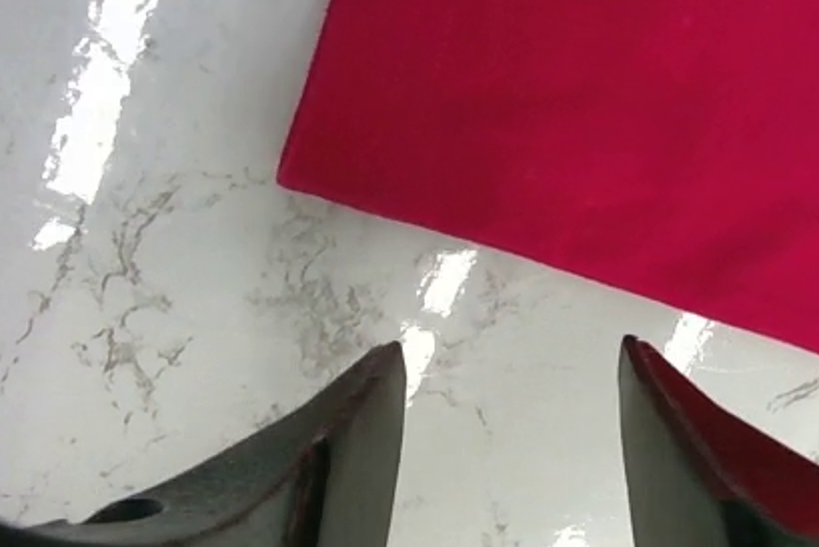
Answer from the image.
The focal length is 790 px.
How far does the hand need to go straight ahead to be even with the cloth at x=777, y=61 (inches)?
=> 2.6 in
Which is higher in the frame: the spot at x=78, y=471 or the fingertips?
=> The fingertips
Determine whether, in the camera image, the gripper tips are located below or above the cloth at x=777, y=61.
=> Below
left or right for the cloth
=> Right
